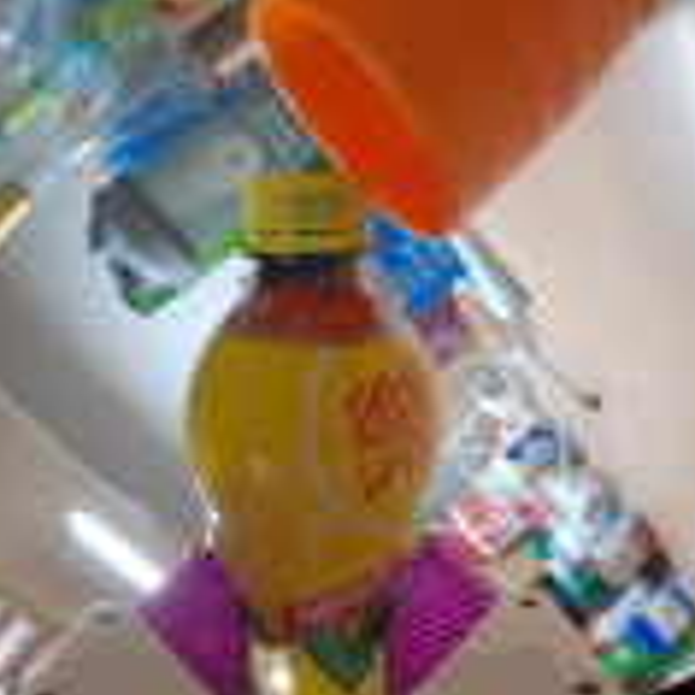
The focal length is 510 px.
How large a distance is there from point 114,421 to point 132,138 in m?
0.416

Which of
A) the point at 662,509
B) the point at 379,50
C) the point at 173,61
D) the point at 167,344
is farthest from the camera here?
the point at 167,344

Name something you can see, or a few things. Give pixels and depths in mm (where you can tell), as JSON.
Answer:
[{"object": "orange plastic cup", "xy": [497, 38], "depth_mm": 86}, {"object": "yellow drink bottle", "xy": [315, 450]}]

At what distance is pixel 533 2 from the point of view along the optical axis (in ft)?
0.286

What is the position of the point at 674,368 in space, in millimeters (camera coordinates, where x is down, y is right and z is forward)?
(14, 185, 248)

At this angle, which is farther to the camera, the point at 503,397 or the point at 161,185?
the point at 503,397

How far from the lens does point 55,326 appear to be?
22.29 inches

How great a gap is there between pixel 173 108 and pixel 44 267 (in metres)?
0.350

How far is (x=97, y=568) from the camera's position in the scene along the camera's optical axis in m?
0.431

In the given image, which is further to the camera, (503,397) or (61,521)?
(503,397)

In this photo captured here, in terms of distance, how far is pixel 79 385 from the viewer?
0.601 meters

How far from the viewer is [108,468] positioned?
65.1 centimetres

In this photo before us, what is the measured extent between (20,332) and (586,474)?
702 mm

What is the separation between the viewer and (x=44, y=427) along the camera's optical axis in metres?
0.601

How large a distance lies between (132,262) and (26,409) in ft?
1.340

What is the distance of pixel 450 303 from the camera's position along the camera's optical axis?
0.524 meters

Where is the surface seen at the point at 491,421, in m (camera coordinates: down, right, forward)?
(0.092, 0.179, 0.616)

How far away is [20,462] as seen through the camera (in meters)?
0.446
